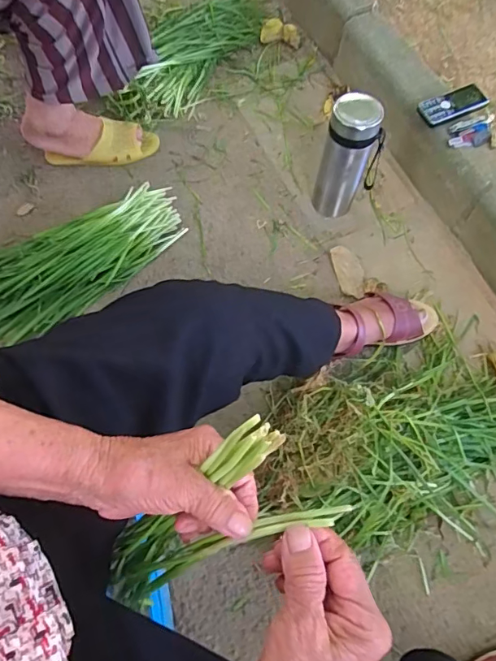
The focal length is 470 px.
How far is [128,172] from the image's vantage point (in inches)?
40.19

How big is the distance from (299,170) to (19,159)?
0.602m

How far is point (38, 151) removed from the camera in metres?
1.011

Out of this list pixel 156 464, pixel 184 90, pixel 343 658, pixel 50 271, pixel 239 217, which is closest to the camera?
pixel 343 658

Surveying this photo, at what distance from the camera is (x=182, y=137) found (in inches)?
42.15

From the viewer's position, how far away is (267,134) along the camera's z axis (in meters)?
1.079

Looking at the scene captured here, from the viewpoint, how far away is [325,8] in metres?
1.151

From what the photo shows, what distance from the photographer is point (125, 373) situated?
1.343ft

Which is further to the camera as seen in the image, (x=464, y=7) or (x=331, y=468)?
(x=464, y=7)

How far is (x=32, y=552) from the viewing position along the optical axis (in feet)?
0.981

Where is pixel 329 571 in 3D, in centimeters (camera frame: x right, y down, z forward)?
(5.1, 15.0, 29.6)

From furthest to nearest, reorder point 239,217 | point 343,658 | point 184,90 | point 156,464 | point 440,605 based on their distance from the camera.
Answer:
point 184,90
point 239,217
point 440,605
point 156,464
point 343,658

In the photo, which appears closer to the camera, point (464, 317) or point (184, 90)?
point (464, 317)

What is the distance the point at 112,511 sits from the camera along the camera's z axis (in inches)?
12.83

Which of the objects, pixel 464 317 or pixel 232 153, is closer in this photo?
pixel 464 317

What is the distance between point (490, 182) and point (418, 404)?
425mm

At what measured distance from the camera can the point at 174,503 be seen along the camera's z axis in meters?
0.309

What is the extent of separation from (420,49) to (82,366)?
109.4cm

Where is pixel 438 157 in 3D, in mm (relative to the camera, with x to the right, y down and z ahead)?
(372, -339, 926)

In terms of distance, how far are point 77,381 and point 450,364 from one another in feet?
2.202

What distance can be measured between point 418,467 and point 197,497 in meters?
0.509

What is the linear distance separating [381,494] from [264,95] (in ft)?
3.048

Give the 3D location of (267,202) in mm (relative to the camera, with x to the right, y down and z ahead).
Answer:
(42, -268, 993)
